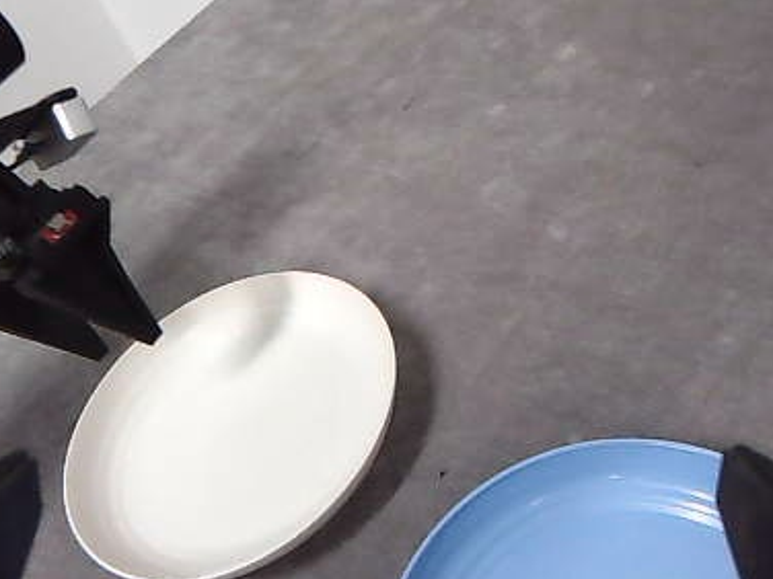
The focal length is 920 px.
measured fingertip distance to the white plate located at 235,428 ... 41.5 cm
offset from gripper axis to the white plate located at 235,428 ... left 8.1 cm and down 20.9 cm
